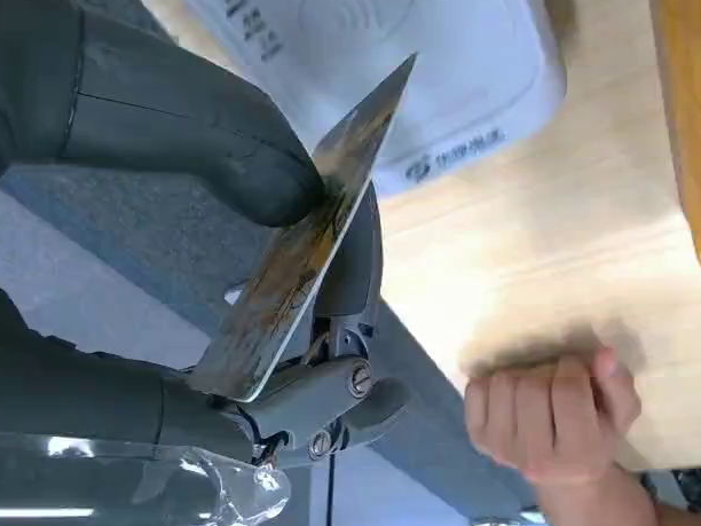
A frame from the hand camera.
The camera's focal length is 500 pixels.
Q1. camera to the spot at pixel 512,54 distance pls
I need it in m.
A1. 0.157 meters

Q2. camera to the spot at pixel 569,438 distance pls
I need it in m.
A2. 0.318 meters

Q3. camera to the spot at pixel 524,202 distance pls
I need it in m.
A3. 0.242 meters

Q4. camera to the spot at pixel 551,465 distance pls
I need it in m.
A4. 0.325 meters

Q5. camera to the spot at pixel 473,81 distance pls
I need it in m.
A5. 0.164 meters

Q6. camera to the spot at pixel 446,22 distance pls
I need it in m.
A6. 0.148 meters

